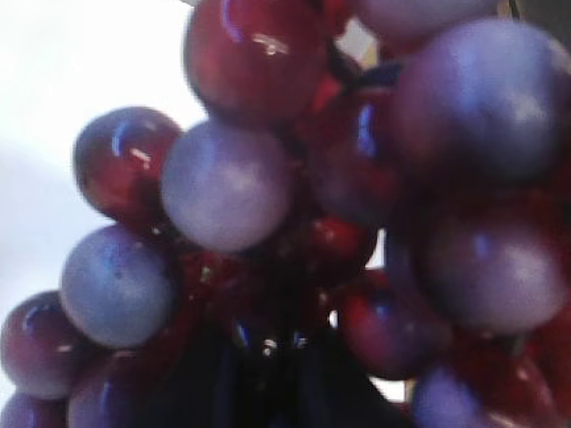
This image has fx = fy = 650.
dist the surface at 425,356 to the surface at 554,244: 2.8cm
depth of the surface at 365,391: 8.9cm
lens-to-surface at 236,360 distance: 10.2cm
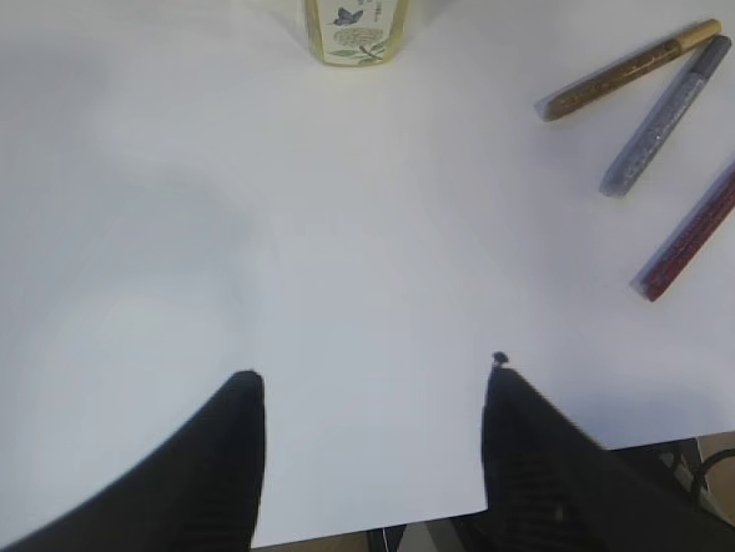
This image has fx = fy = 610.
dist the surface at 106,73 to the surface at 478,508: 36.2cm
depth of the surface at 402,240: 39.5cm
lens-to-surface at 422,486 distance: 38.8cm
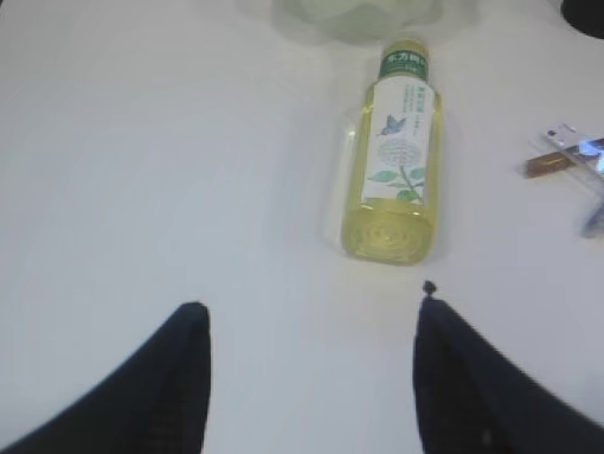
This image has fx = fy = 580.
dist the surface at 416,17 to the surface at 29,59: 35.3cm
depth of the surface at 29,59: 51.5cm
lens-to-surface at 597,394 distance: 36.0cm
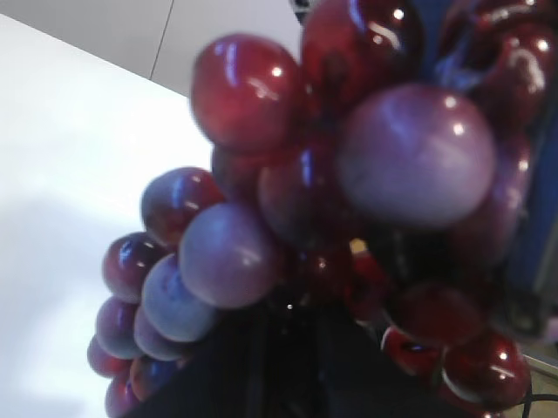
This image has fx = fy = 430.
dist the surface at 398,392 to the surface at 94,169: 42.6cm
depth of the surface at 94,169: 43.6cm
lens-to-surface at 269,388 distance: 9.3cm
